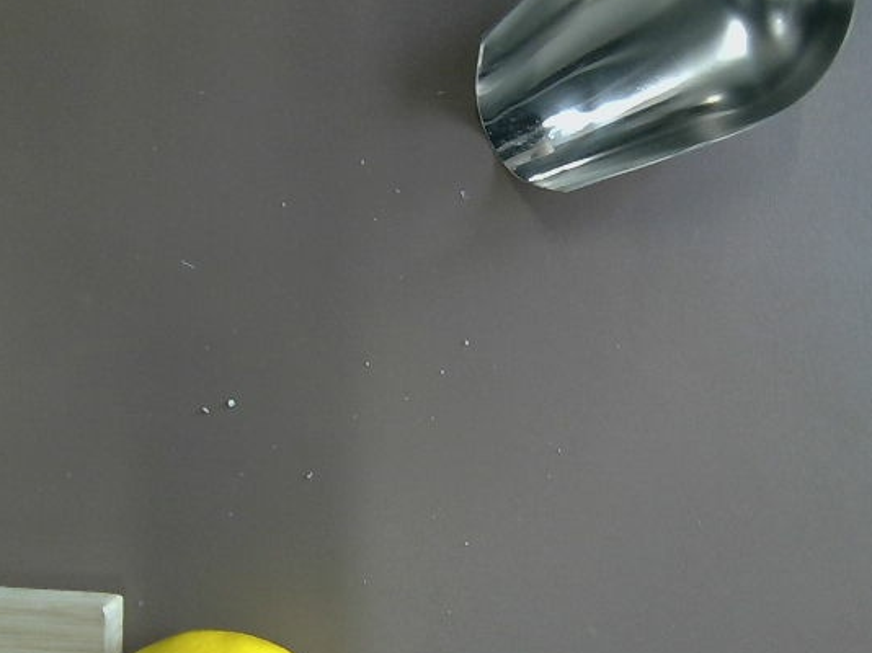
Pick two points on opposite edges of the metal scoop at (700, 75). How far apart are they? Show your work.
Real size ≈ 13.5 cm
Edge pixels: (476, 75), (822, 75)
Apparent size = 822 − 476 = 346 px
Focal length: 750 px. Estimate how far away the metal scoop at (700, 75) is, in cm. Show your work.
Distance from the camera = focal length × real size / apparent size = 750 × 13.5 / 346 = 29.3 cm
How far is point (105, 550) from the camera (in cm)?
32.4
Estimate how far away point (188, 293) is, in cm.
32.1
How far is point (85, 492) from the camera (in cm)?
32.3
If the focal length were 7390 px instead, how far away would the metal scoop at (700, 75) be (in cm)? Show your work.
Distance from the camera = focal length × real size / apparent size = 7390 × 13.5 / 346 = 288.3 cm
